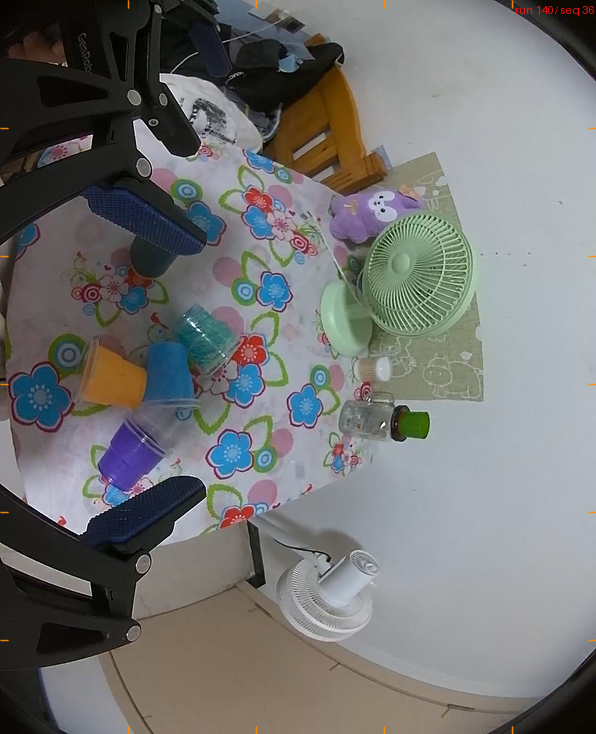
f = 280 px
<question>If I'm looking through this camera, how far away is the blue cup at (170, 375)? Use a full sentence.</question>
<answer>From the viewpoint of this photo, the blue cup at (170, 375) is 316 millimeters away.</answer>
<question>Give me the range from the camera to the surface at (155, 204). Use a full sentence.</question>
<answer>In camera coordinates, the surface at (155, 204) has a depth of 73 millimeters.</answer>
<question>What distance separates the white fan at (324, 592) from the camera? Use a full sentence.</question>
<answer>Measured from the camera, the white fan at (324, 592) is 559 millimeters away.</answer>
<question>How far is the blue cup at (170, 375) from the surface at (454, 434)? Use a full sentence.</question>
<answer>Going straight from the blue cup at (170, 375) to the surface at (454, 434) covers 576 millimeters.</answer>
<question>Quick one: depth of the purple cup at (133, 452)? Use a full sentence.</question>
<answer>Looking through the camera, the purple cup at (133, 452) is about 273 millimeters away.</answer>
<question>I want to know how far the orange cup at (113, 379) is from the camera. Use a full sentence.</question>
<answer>The camera depth at the orange cup at (113, 379) is 274 millimeters.</answer>
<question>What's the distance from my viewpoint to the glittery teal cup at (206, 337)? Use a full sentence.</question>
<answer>Judging by eye, the glittery teal cup at (206, 337) is 349 millimeters from the camera.</answer>
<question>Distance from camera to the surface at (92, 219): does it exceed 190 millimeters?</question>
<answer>Yes</answer>
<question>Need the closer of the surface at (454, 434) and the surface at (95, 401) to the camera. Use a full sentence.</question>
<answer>Depth-wise, of the surface at (454, 434) and the surface at (95, 401), the nearer is the surface at (95, 401).</answer>
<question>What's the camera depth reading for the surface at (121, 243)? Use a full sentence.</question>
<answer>From the lens, the surface at (121, 243) is about 328 millimeters away.</answer>
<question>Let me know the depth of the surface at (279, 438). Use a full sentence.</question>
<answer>Seen from the camera, the surface at (279, 438) lies at a depth of 491 millimeters.</answer>
